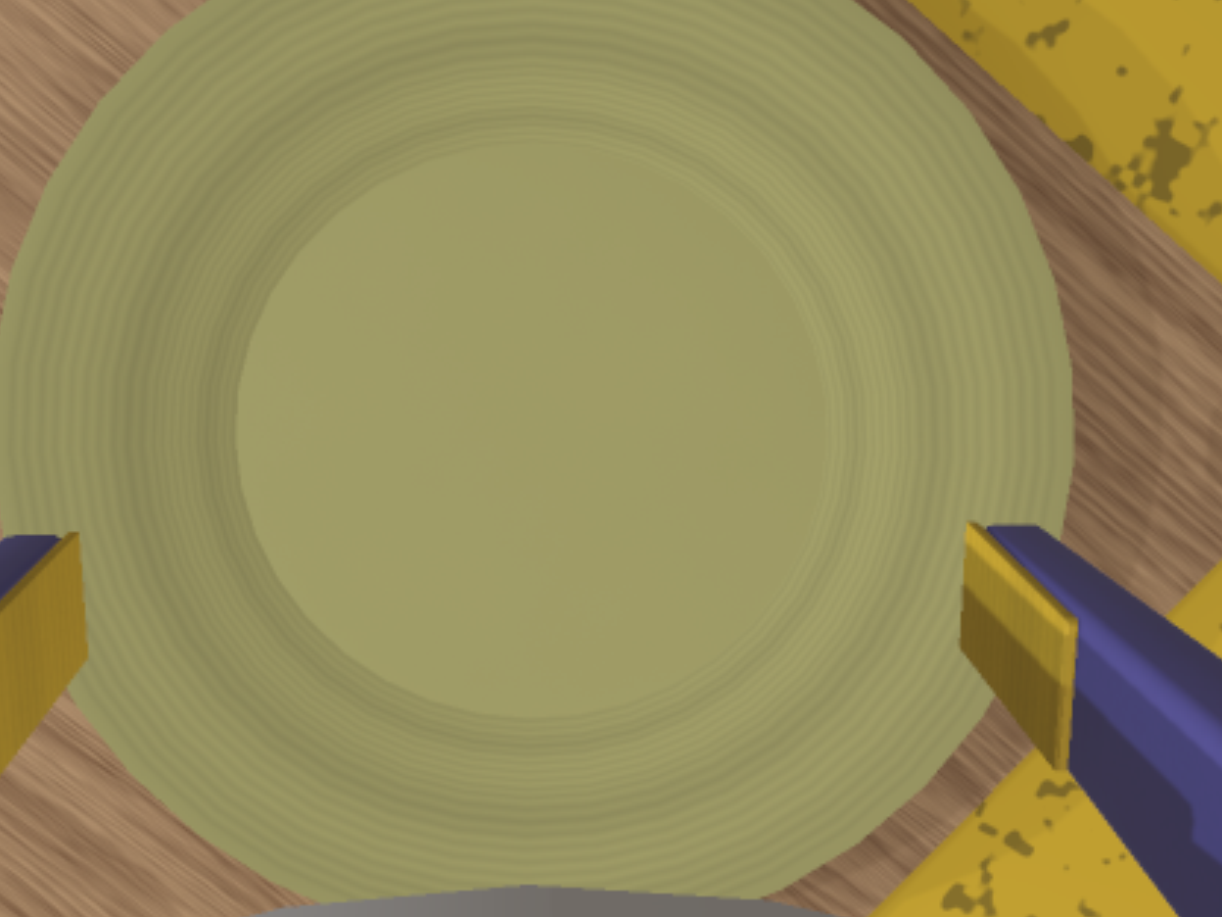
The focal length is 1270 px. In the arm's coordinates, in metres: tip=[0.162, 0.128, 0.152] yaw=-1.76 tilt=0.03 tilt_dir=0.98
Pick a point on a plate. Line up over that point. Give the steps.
Plate: pixel (530, 407)
Going straight down, the gripper lands at: (537, 365)
Gap right in the image ≈ -0.001 m
Gap up in the image ≈ -0.009 m
Image right, in the arm's axes = (cos(yaw), sin(yaw)) = (cos(-1.76), sin(-1.76)) = (-0.188, -0.982)
Image up, in the arm's axes = (-sin(yaw), cos(yaw)) = (0.982, -0.188)
Move = gap right × image right + gap up × image up = -0.001 × (-0.188, -0.982) + (-0.009) × (0.982, -0.188) = (-0.009, 0.003) m
New position = tip + move = (0.162, 0.128) + (-0.009, 0.003) = (0.153, 0.131) m
Length of the move = √((-0.009)² + 0.003²) = 0.009 m
Already lined up (within 0.02 m)? 0.009 < 0.02, so yes
